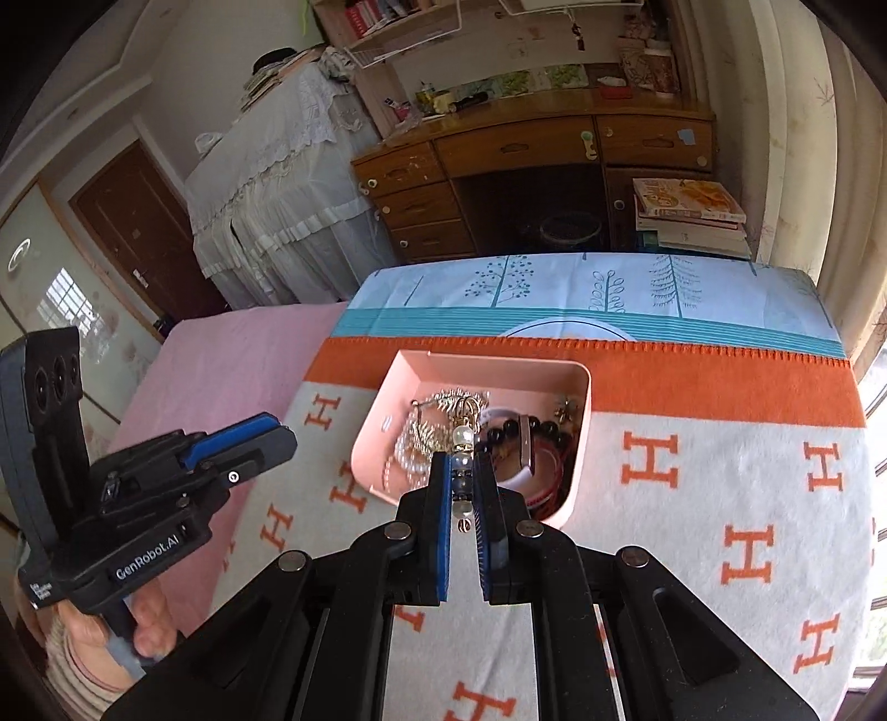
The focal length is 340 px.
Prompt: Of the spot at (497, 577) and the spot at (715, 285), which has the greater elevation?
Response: spot at (497, 577)

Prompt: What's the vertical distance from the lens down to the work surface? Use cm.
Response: 25.7

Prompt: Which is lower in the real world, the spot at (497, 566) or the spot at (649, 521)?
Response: spot at (649, 521)

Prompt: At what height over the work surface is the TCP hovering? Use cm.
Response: 13.9

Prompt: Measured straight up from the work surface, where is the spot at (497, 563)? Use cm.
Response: 17.4

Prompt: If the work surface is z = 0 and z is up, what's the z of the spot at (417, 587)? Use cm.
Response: 18.2

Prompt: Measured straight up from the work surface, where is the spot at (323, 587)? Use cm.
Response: 19.2

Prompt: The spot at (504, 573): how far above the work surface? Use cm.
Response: 17.4

